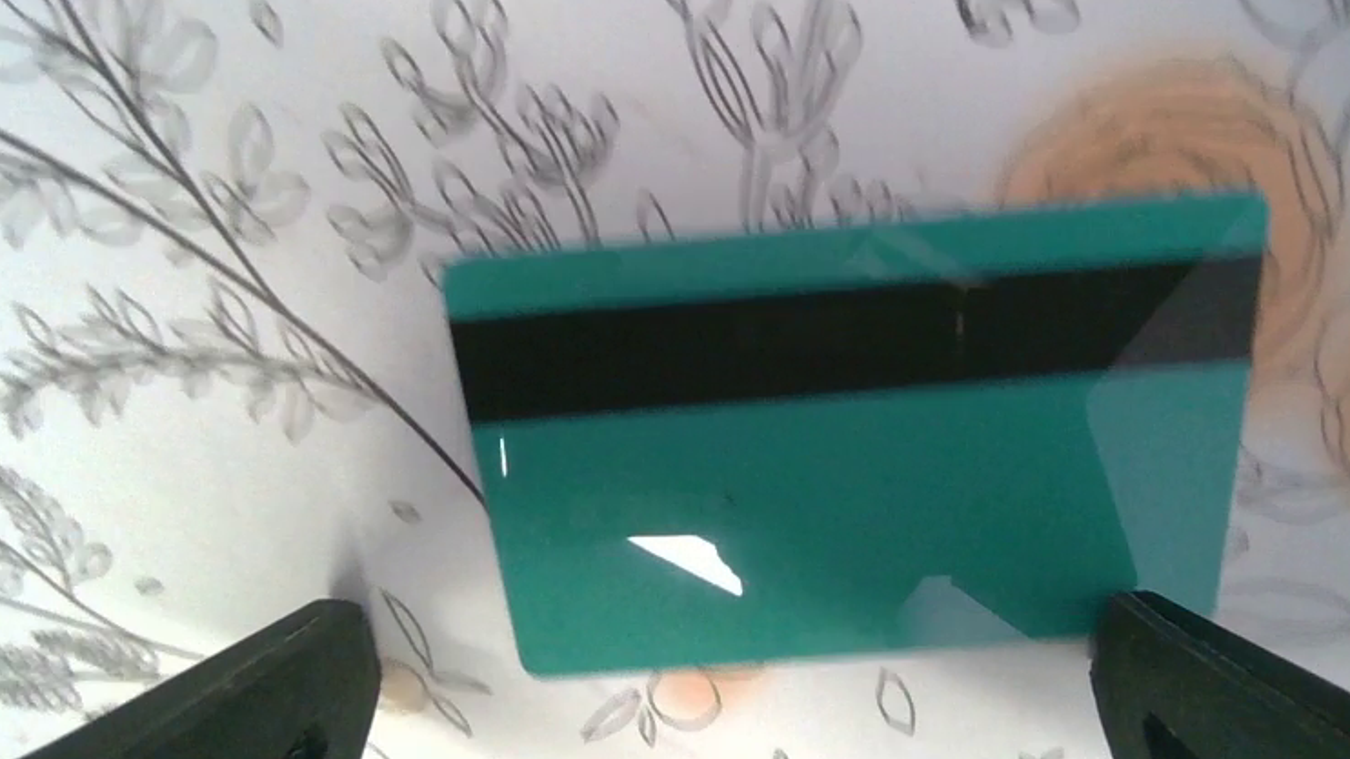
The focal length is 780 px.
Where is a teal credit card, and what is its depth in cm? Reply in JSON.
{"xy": [848, 439], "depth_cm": 8.7}
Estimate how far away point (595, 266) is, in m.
0.081
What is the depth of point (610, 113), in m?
0.076
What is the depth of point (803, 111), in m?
0.076
